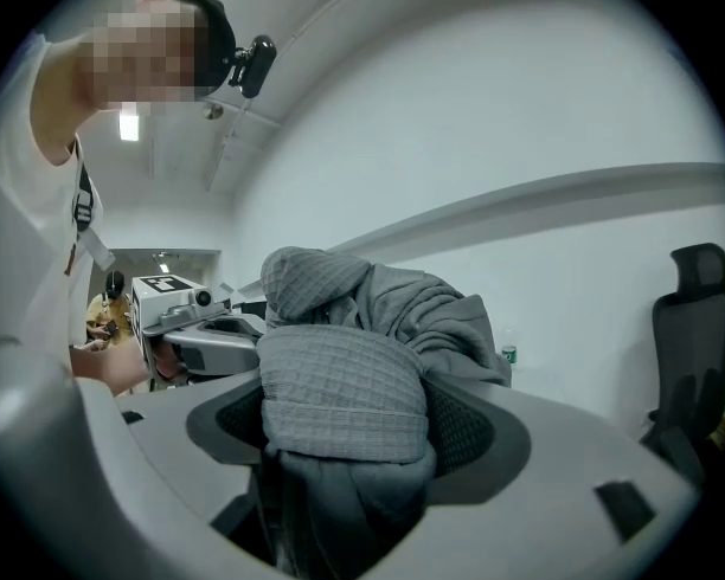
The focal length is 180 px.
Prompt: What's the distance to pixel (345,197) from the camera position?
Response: Roughly 38.9 inches

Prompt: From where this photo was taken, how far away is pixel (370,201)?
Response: Roughly 34.9 inches

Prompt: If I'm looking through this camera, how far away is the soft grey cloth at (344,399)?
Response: Roughly 2.3 inches

